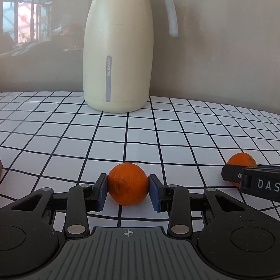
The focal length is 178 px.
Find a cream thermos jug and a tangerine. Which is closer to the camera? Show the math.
Cream thermos jug: pixel (117, 49), depth ≈ 25.7 cm
Tangerine: pixel (128, 183), depth ≈ 13.5 cm
Comparison: 13.5 < 25.7
Answer: tangerine
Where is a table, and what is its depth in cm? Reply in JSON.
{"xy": [176, 128], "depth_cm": 28.6}
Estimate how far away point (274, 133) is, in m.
0.303
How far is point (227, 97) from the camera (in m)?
0.424
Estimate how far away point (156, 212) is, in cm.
15.3
